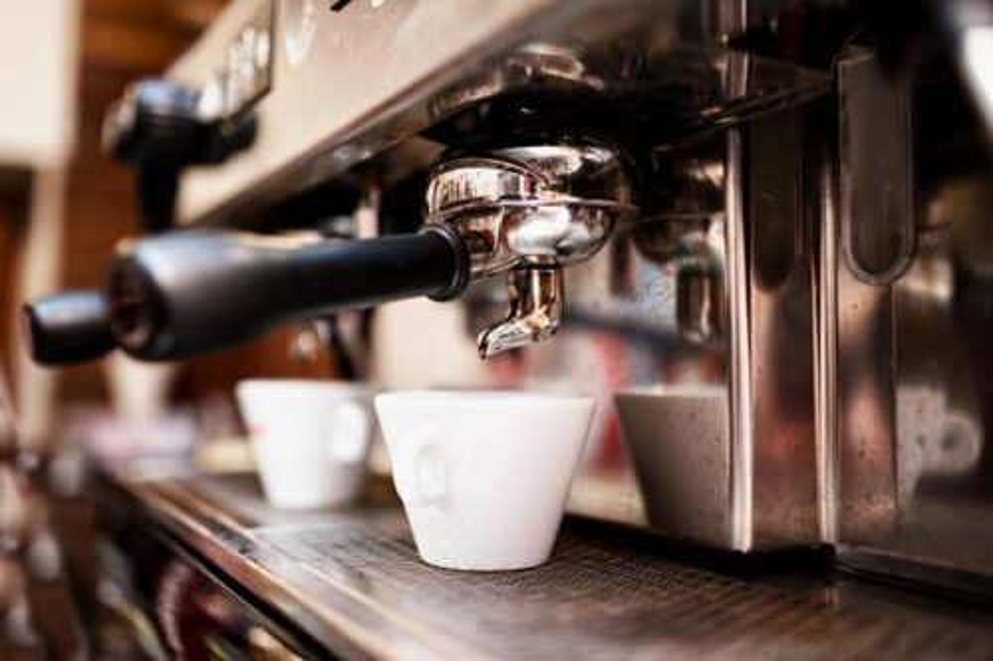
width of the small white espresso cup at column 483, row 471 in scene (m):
0.058
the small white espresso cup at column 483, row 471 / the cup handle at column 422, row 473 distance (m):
0.021
